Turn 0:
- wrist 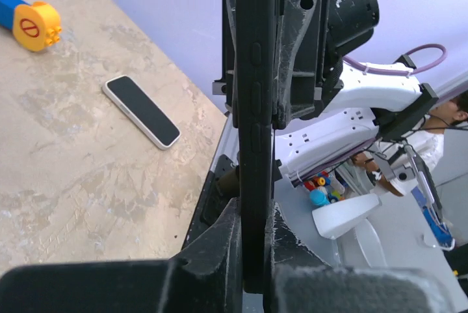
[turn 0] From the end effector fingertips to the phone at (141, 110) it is 43.9 centimetres.
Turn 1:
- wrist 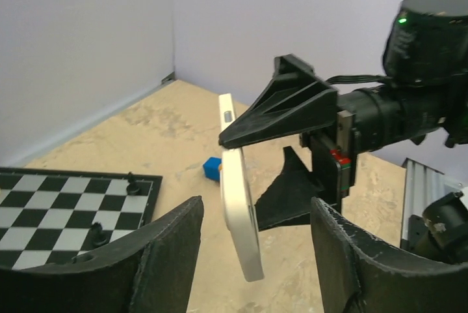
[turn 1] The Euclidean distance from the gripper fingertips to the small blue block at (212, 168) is 41.7 centimetres.
